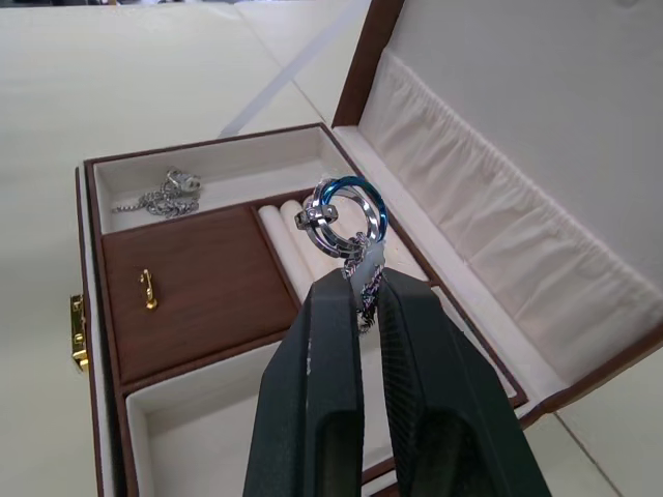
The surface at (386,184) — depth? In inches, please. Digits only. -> 10.0
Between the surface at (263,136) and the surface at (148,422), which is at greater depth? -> surface at (263,136)
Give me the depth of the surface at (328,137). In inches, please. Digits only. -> 10.9
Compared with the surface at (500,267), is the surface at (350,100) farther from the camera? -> Yes
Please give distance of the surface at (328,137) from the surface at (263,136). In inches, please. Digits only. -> 1.7
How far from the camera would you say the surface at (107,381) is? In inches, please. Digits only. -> 6.0
